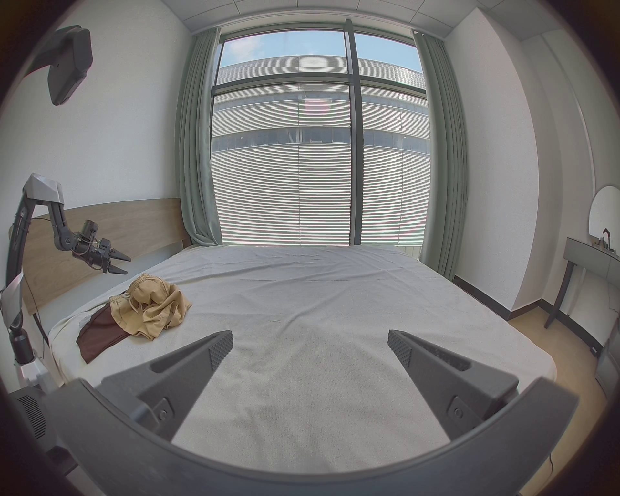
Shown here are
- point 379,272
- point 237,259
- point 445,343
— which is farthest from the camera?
point 237,259

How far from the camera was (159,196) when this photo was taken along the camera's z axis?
42.29 inches

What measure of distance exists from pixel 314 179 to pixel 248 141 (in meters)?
0.727

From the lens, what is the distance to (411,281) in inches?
30.27

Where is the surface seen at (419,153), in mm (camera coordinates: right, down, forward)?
(1056, -913, 1293)

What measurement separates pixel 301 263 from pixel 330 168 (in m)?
0.943

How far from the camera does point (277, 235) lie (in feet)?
5.164

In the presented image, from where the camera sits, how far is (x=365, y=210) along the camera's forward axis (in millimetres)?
1450

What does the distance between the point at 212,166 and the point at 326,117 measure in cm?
117.9

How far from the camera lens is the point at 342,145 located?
1.383 metres

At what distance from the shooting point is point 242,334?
46.0 cm

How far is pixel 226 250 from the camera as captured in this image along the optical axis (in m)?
1.316

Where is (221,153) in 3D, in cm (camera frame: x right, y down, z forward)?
(-84.4, -90.7, 134.6)

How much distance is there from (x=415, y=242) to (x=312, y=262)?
1.136 meters

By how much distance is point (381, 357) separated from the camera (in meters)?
0.359

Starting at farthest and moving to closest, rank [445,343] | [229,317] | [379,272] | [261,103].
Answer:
1. [261,103]
2. [379,272]
3. [229,317]
4. [445,343]

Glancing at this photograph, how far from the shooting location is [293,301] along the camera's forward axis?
0.644m

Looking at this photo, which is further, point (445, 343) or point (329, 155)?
point (329, 155)

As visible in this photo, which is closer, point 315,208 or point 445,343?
point 445,343

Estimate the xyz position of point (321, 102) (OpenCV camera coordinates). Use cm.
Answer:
(10.6, -138.1, 126.8)

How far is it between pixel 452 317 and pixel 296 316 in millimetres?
573

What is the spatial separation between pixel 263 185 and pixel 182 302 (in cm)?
122.3

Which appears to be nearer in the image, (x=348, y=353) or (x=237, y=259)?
(x=348, y=353)
